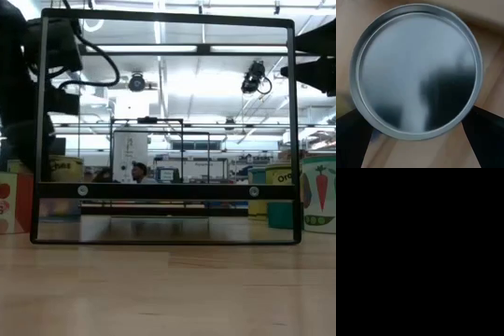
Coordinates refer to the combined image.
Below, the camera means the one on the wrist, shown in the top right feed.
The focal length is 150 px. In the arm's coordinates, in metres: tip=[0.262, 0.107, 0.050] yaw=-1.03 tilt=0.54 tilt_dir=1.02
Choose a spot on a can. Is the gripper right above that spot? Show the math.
Can: at (417, 87)
Going straight down, the gripper lands at: (421, 110)
Gap right in the image ≈ 0.005 m, after correcting for the viewing angle (in raw pixels, the point is left of the landing spot)
Gap up in the image ≈ 0.014 m
Image right, in the arm's axes = (cos(yaw), sin(yaw)) = (cos(-1.03), sin(-1.03)) = (0.515, -0.857)
Image up, in the arm's axes = (-sin(yaw), cos(yaw)) = (0.857, 0.515)
Move = gap right · image right + gap up · image up = 0.005 · (0.515, -0.857) + 0.014 · (0.857, 0.515) = (0.015, 0.003) m
Goal = tip + move = (0.262, 0.107) + (0.015, 0.003) = (0.277, 0.110) m
Length of the move = √(0.015² + 0.003²) = 0.015 m
Lined up (within 0.02 m)? 0.015 < 0.02, so yes
